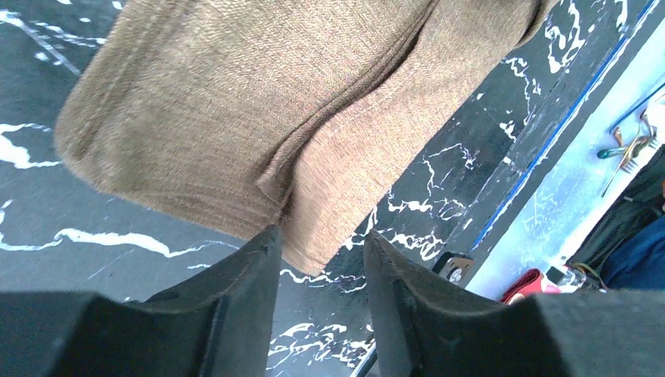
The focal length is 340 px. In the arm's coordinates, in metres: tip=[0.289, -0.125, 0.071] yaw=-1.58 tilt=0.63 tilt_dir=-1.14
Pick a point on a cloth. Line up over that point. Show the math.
Cloth: pixel (255, 110)
Spot straight below the gripper: (268, 177)
Offset right in the image ≈ -0.003 m
Offset up in the image ≈ 0.038 m
Image right, in the arm's axes = (cos(yaw), sin(yaw)) = (cos(-1.58), sin(-1.58)) = (-0.009, -1.000)
Image up, in the arm's axes = (-sin(yaw), cos(yaw)) = (1.000, -0.009)
Move = offset right × image right + offset up × image up = -0.003 × (-0.009, -1.000) + 0.038 × (1.000, -0.009) = (0.038, 0.003) m
Target = tip + move = (0.289, -0.125) + (0.038, 0.003) = (0.327, -0.122) m
Distance to move = √(0.038² + 0.003²) = 0.038 m
Lined up to begin with (within 0.02 m)? 0.038 ≥ 0.02, so no
